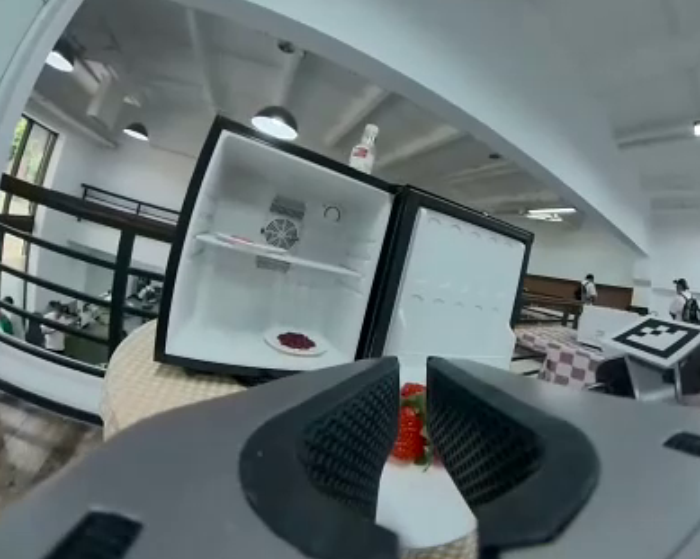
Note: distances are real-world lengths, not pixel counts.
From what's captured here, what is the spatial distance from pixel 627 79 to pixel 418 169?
363.2 cm

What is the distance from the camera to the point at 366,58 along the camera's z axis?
1254mm

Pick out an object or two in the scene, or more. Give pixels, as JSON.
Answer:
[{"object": "strawberries", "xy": [409, 432]}]

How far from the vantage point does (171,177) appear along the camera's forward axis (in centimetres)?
452.9

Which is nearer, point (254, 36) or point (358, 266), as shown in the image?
point (358, 266)

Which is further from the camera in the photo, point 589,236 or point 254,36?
point 589,236

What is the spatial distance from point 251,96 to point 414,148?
271.5 cm

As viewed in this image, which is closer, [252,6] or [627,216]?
[252,6]

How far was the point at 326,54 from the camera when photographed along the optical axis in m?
1.297

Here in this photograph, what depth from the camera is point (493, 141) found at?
176.2 centimetres

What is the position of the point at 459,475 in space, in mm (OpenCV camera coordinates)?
(36, 74, 88)

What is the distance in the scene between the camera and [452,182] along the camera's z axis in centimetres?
452.5

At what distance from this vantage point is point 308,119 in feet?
13.457

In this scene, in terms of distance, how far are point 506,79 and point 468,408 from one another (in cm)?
250.4

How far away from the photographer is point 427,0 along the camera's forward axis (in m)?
1.231

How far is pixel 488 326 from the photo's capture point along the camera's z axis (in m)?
0.640

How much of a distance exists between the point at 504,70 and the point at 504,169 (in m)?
2.368

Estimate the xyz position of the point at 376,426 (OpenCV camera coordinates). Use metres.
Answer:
(0.008, 0.057, 0.102)
